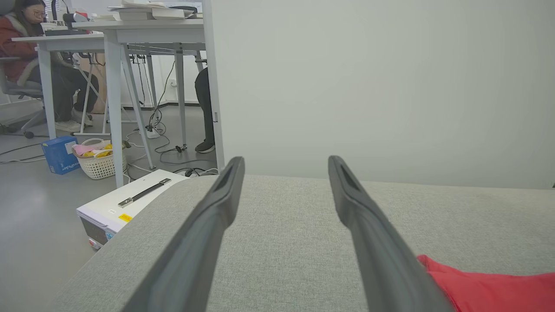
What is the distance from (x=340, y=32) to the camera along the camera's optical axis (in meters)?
0.51

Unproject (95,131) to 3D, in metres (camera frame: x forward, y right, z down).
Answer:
(1.880, -1.656, -0.153)

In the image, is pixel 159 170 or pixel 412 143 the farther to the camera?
pixel 159 170

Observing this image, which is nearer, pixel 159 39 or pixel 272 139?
pixel 272 139

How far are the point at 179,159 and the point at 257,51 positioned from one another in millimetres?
1140

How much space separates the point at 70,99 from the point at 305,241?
234.3 centimetres

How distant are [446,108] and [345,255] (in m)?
0.52

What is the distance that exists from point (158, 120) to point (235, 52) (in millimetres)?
1959

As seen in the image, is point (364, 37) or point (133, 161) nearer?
point (364, 37)

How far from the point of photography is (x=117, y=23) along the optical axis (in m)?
0.69

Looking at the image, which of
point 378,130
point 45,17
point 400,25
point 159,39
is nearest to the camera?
point 400,25

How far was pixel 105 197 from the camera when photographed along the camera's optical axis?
0.73 meters

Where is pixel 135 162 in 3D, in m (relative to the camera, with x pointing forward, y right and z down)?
(1.376, -0.929, 0.089)

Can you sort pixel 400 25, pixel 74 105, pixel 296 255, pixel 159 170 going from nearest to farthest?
pixel 296 255, pixel 400 25, pixel 159 170, pixel 74 105

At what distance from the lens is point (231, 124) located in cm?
61.1

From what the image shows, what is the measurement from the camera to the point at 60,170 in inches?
46.79

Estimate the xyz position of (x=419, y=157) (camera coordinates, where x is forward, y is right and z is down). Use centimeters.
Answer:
(61.0, 41.7, 2.6)

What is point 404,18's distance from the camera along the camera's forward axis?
19.22 inches

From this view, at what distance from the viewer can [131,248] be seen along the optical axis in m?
0.31

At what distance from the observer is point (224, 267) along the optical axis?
0.884ft

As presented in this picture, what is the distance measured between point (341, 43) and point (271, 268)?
513 millimetres

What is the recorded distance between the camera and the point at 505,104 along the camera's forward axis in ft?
1.79

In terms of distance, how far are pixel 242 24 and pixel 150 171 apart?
3.618 feet
